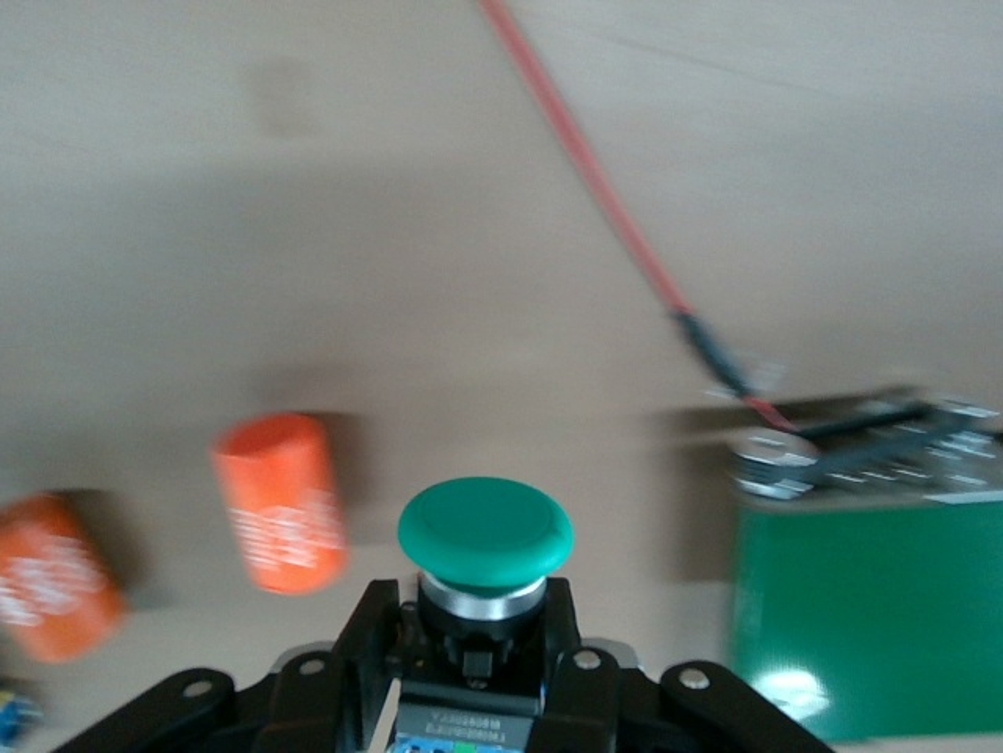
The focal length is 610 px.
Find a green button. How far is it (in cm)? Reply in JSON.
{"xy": [478, 532], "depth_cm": 12.9}
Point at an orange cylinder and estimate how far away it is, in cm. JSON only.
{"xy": [273, 458], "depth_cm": 28.0}
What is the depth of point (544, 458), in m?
0.327
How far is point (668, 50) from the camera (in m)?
0.249
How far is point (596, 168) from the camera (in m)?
0.267
